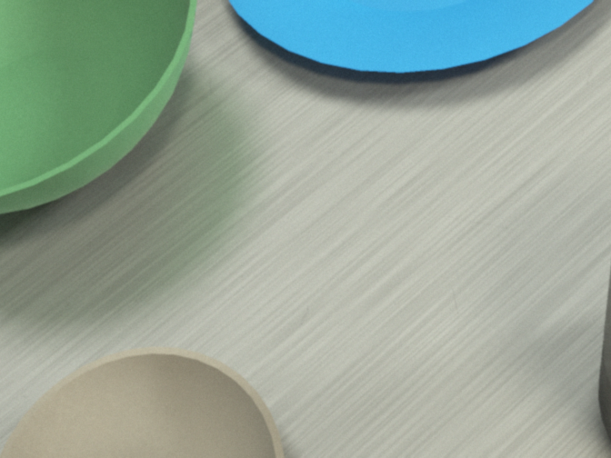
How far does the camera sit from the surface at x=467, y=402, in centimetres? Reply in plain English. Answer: 40.3 cm from the camera.
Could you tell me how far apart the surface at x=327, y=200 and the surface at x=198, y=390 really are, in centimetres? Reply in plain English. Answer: Close to 10.6 cm.
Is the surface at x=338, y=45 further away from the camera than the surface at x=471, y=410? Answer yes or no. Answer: yes
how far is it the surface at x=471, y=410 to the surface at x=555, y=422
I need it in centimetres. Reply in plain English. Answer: ~3.1 cm
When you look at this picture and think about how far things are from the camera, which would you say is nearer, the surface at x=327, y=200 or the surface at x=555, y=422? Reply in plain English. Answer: That's the surface at x=555, y=422.
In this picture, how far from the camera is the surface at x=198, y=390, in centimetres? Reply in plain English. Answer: 41.2 cm, roughly.
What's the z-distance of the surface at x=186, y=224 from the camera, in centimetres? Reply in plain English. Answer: I'd estimate 47.3 cm.
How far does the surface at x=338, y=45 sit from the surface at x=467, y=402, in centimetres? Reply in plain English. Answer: Approximately 18.5 cm.
